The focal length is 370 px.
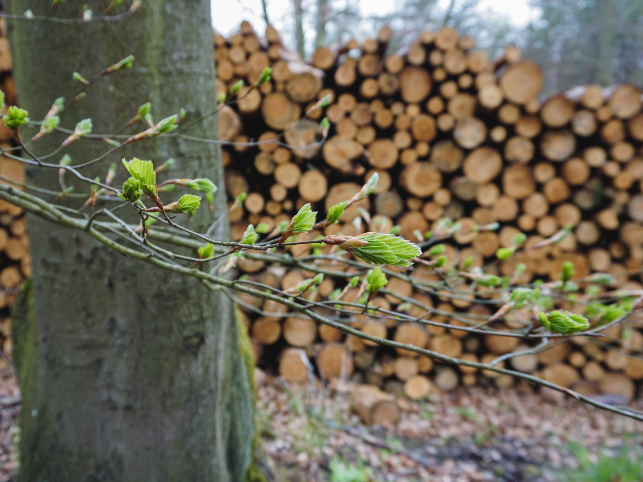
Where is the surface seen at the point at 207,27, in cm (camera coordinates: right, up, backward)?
(-37, 69, -118)

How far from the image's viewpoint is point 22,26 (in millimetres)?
1071

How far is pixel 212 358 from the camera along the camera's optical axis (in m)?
1.21

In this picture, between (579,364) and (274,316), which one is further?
(579,364)

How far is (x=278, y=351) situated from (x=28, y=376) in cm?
155

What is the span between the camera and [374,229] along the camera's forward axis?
1222 millimetres

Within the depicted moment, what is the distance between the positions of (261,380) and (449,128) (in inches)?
80.9

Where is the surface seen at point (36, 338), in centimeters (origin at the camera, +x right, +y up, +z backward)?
(-101, -34, -130)

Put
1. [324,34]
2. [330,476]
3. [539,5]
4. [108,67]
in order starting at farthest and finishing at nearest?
[539,5]
[324,34]
[330,476]
[108,67]

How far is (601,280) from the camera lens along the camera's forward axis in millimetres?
1244

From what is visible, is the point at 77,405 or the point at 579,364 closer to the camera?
the point at 77,405

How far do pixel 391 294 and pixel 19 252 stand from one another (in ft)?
9.06

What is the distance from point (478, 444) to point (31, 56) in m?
2.62

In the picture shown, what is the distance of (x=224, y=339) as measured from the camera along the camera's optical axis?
1.27m

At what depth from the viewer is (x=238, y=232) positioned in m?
2.49

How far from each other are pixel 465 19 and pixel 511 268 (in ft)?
29.2

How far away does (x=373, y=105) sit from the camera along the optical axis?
2382 mm

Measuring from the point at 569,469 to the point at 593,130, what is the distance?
1986mm

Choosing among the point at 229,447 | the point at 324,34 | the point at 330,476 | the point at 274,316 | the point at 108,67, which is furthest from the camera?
the point at 324,34

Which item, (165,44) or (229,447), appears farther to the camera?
(229,447)

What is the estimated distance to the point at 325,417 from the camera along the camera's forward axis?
7.02 ft

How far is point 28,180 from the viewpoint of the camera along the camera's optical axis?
1162 millimetres

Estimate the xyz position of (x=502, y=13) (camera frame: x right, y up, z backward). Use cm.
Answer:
(723, 909, -1481)
